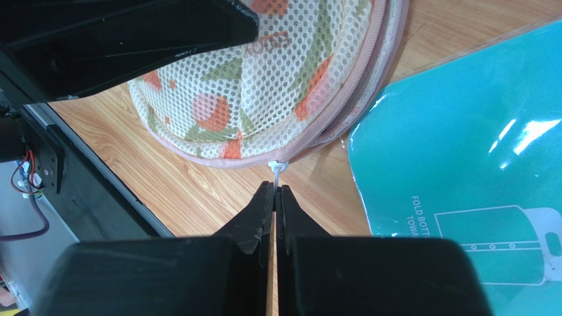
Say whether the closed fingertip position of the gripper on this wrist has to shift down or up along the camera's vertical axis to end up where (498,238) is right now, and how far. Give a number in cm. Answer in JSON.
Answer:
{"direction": "down", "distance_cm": 1.9}

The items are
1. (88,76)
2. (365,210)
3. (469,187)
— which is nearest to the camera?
(88,76)

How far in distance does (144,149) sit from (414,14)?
23.6 cm

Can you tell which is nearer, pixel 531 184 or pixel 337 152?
pixel 531 184

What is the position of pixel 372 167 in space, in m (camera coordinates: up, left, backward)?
(-0.005, -0.050, -0.149)

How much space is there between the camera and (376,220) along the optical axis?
0.502 ft

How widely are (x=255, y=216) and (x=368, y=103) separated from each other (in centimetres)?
8.2

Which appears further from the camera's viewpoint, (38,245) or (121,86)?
(38,245)

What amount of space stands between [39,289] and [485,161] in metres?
0.74

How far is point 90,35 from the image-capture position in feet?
0.32

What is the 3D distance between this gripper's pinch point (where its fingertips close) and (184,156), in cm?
6.1

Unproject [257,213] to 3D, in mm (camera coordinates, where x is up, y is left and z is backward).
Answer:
(-20, 7, -100)

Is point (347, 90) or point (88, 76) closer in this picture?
point (88, 76)

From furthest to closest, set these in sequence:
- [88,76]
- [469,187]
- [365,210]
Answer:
1. [365,210]
2. [469,187]
3. [88,76]

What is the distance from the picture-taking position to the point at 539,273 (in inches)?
4.68

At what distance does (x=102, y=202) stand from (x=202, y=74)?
26.2 centimetres

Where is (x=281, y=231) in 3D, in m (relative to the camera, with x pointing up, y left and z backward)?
(-0.022, -0.001, -0.085)

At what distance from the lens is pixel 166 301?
0.03m

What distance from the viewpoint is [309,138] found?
13.7 cm

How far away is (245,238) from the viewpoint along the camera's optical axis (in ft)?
0.26

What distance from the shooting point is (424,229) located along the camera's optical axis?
14.0 cm

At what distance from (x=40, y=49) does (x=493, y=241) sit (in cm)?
19.2

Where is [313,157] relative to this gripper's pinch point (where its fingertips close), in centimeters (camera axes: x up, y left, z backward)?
(1.7, -2.2, -1.8)

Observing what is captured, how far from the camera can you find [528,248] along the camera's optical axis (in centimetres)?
11.9

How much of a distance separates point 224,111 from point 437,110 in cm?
10.3

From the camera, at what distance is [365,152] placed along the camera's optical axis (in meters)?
0.15

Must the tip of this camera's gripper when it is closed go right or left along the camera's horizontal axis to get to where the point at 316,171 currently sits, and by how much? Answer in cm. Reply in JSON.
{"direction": "right", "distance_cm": 2.4}
